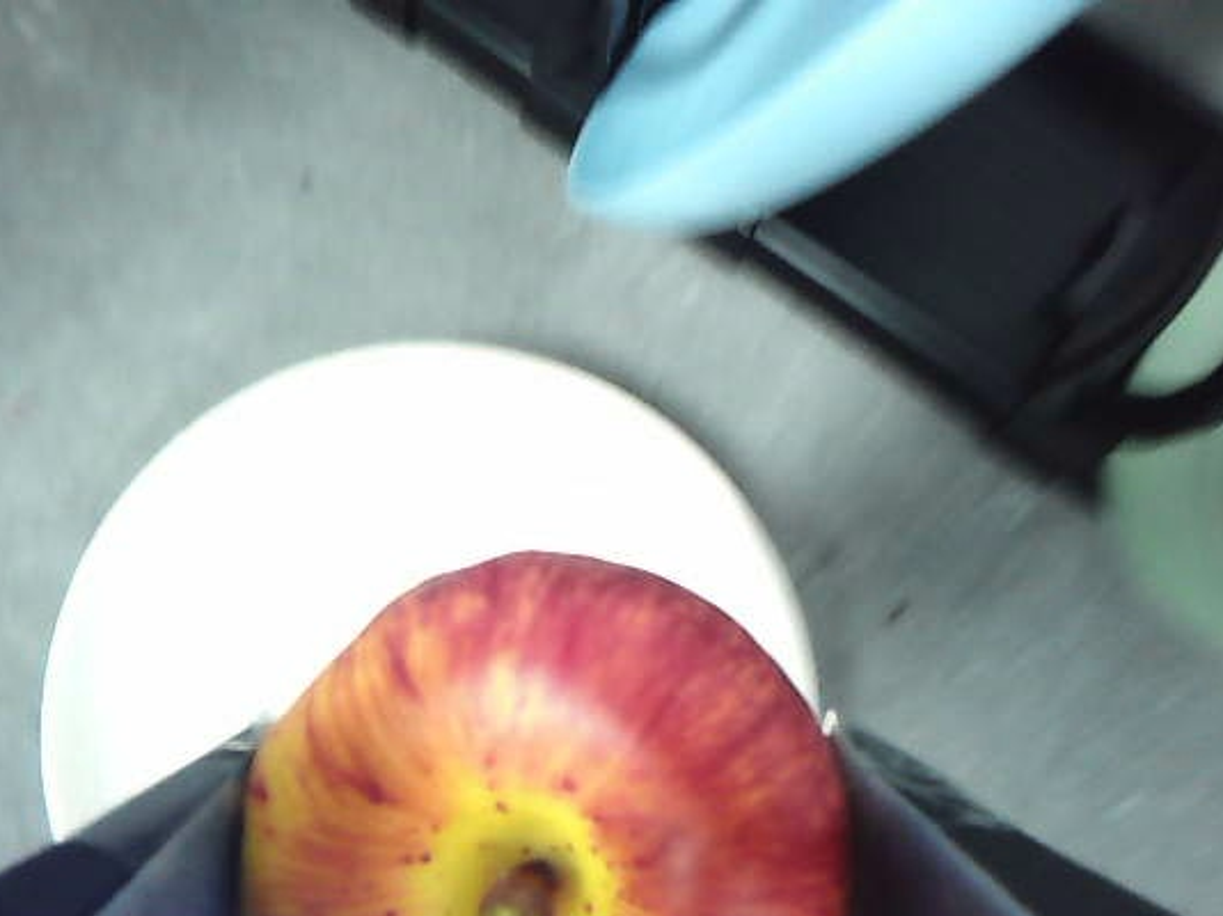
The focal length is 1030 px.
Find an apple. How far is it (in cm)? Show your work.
Position in the image: (557, 795)
Edge pixels: (246, 825), (846, 825)
Size in pixels = 846 - 246 = 600 px
Physical size ≈ 6.2 cm
Distance from the camera = focal length × physical size / size in pixels = 1030 × 6.2 / 600 = 10.6 cm
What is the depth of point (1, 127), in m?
0.316
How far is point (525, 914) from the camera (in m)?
0.097
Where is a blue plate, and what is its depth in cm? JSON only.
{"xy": [745, 104], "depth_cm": 17.1}
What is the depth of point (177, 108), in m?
0.315
